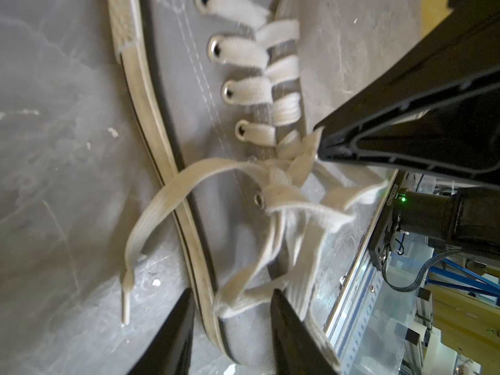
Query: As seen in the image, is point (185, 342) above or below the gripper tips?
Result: below
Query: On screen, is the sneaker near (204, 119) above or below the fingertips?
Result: above
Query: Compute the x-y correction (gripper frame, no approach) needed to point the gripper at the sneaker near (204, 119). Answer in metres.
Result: left by 0.011, up by 0.070
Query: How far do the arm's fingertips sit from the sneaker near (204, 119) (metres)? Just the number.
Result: 0.077
